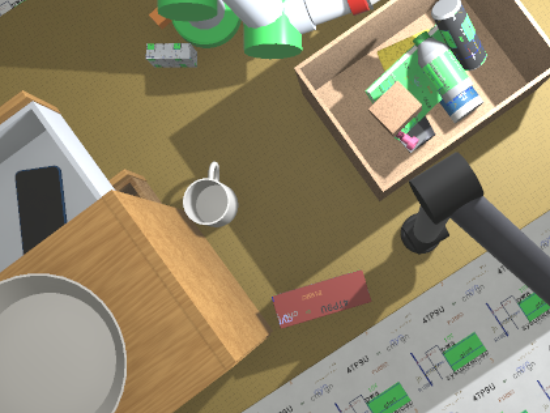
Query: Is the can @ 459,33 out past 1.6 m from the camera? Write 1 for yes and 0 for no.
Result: 0
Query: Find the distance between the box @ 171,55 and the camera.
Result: Approximately 1.50 m
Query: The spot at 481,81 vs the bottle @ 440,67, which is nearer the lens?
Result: The bottle @ 440,67
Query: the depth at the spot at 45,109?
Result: Approximately 1.19 m
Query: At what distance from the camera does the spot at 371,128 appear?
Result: Approximately 1.51 m
